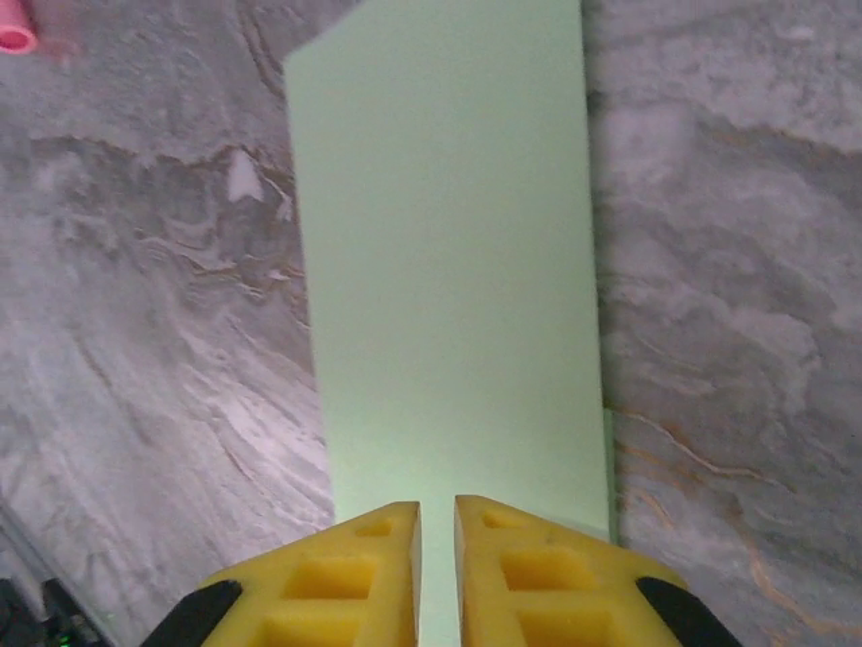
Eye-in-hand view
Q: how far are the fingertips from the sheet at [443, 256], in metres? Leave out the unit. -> 0.06
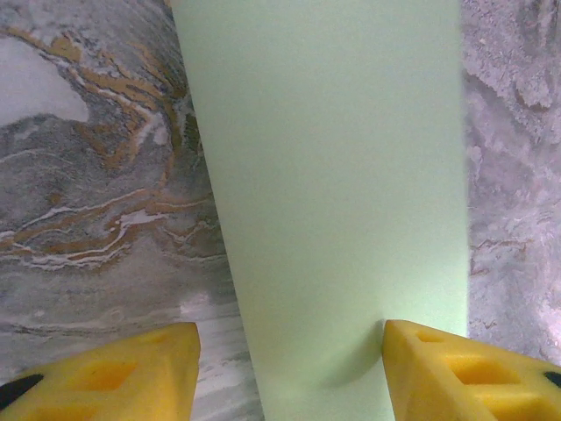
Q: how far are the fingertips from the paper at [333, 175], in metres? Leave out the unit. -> 0.05
